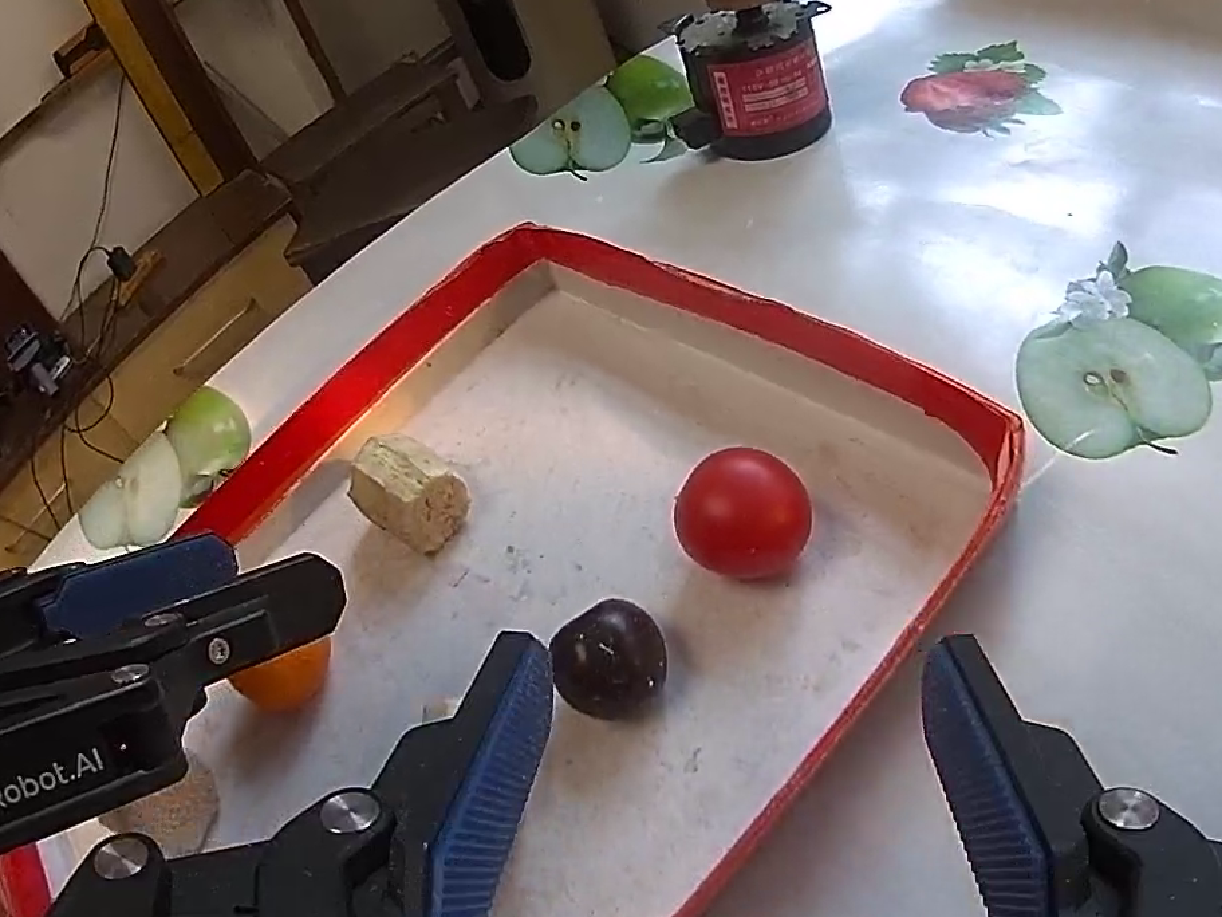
<question>From the camera's view, a person staring at the red tomato at pixel (x=744, y=516) hears 'look at the tan chunk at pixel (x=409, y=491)'. Which way do they turn, left or right?</question>
<answer>left</answer>
<question>Which half of the picture would contain the tan chunk, left or right, after a flip that keeps the top and bottom edges where they are?</question>
<answer>right</answer>
